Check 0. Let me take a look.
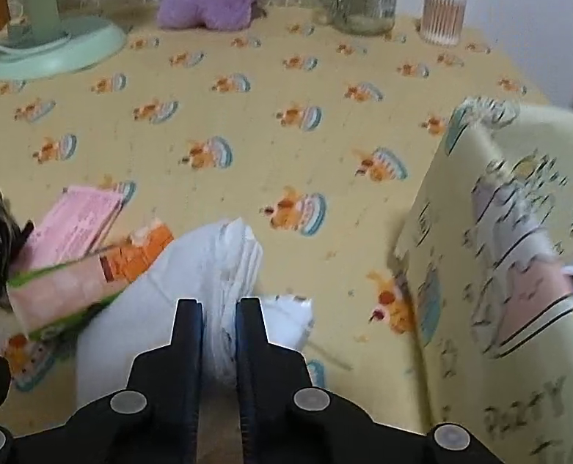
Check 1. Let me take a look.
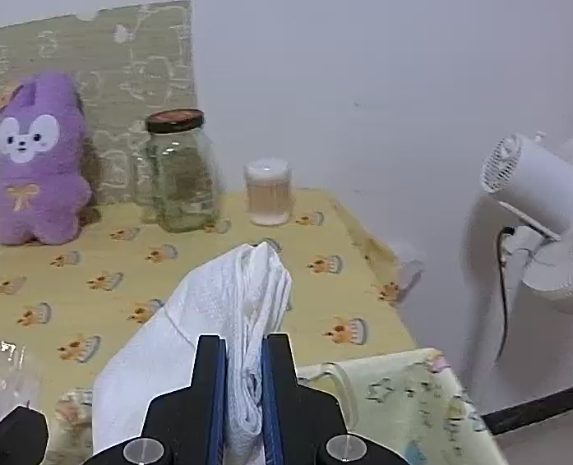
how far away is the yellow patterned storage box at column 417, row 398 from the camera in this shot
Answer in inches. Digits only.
10.2
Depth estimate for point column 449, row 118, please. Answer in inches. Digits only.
29.6
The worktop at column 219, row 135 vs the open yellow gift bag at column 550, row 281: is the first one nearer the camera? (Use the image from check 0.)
no
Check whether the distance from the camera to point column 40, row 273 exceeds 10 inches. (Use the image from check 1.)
yes
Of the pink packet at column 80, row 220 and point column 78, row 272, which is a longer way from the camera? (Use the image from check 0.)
pink packet at column 80, row 220
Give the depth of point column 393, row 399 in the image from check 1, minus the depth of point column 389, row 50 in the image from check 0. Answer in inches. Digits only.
-8.6
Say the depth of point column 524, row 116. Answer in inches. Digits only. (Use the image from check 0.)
6.3
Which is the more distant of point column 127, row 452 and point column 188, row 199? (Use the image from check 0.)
point column 188, row 199
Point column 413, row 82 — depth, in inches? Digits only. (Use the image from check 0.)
16.2
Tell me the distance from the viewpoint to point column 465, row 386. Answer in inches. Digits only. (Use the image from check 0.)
5.3
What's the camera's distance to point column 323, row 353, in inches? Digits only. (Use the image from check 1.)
16.1
